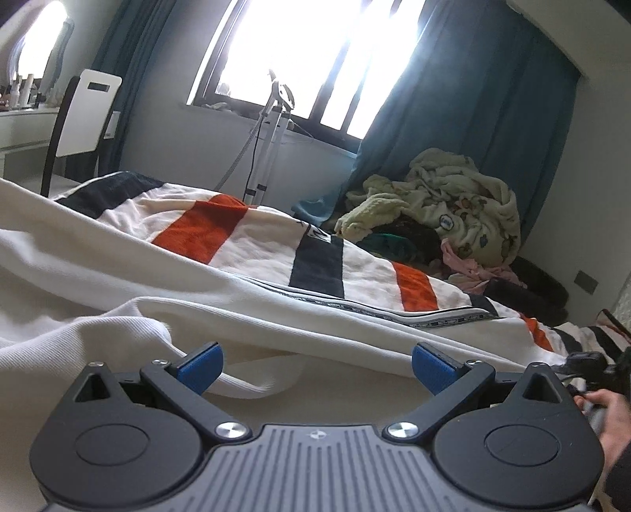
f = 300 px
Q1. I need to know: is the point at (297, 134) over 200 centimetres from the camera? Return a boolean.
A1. false

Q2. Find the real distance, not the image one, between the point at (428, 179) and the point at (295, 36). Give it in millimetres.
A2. Straight line: 1234 millimetres.

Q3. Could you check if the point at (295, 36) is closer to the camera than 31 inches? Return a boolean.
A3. false

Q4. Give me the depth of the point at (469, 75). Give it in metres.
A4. Roughly 1.346 metres from the viewpoint.

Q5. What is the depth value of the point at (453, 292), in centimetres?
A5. Estimated at 64.4 centimetres.

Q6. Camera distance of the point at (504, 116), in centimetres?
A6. Approximately 146.4 centimetres.

